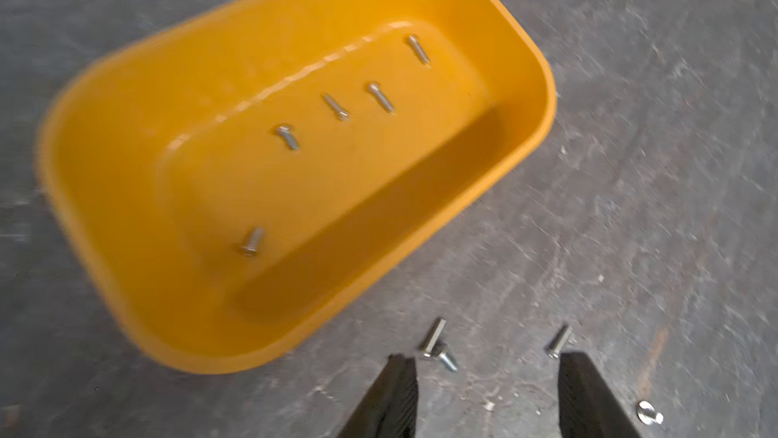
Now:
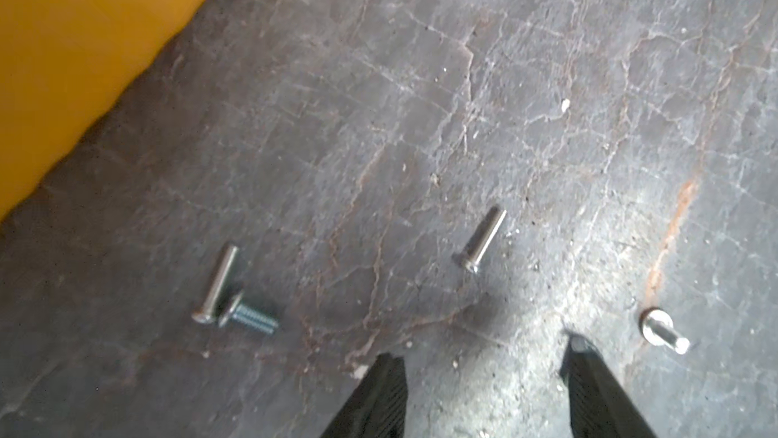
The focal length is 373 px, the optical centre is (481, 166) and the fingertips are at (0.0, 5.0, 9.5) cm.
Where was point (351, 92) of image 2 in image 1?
[503, 253]
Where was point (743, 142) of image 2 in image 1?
[688, 314]
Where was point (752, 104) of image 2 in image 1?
[692, 294]
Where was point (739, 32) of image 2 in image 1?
[684, 256]
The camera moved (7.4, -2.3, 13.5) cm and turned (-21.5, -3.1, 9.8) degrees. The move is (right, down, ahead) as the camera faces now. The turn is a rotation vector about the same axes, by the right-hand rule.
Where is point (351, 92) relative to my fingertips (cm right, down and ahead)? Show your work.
Same point in image 1: (503, 253)
Lens distortion: small
Without the rotation = (503, 253) rotated by (21.5, 3.1, -9.8) degrees = (525, 105)
Shift in x = 525 − 351 = 174 px
Pixels from centre = 525 − 481 = 44 px
Depth = (focal length × move right − pixels from centre × move ahead) ÷ shift = (373 × 7.4 − 44 × 13.5) ÷ 174 = (2760.2 − 594) ÷ 174 = 2166.2 ÷ 174 = 12.4 cm
Right of the camera ≈ -4.3 cm
Down from the camera ≈ -2.3 cm
From the fingertips = (right, down, depth) − fingertips = (-4.3, -2.3, 12.4) − (0.0, 5.0, 9.5) = (-4.3, -7.3, 2.9) cm
Is that point where the fingertips would close? no
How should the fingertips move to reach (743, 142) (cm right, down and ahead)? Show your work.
Same point in image 1: (688, 314)
Lens distortion: small, but non-square pixels can throw off triangulation
Estimated depth ≈ 14.2 cm
Right of the camera = (x − centre x) × depth ÷ focal length = (743 − 481) × 14.2 ÷ 373 = 10.0 cm
Down from the camera = (y − centre y) × depth ÷ focal length = (142 − 166) × 14.2 ÷ 373 = -0.9 cm
From the fingertips = (right, down, depth) − fingertips = (10.0, -0.9, 14.2) − (0.0, 5.0, 9.5) = (10.0, -5.9, 4.7) cm
Is that point where the fingertips would close? no
